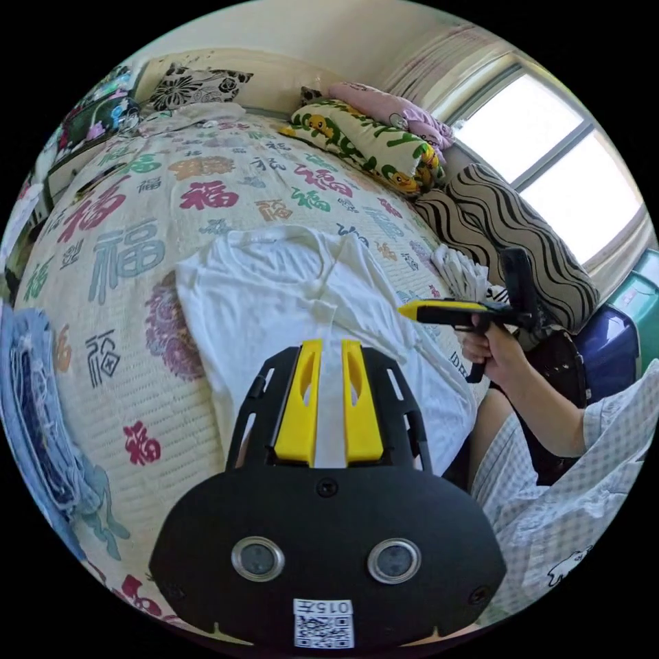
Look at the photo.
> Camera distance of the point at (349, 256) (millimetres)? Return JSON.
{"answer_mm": 463}
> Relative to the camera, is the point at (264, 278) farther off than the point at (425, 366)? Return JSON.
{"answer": false}
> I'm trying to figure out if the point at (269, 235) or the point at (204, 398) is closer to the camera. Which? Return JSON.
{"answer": "point at (204, 398)"}
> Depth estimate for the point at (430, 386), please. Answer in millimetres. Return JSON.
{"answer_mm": 410}
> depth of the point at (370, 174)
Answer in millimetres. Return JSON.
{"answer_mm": 1011}
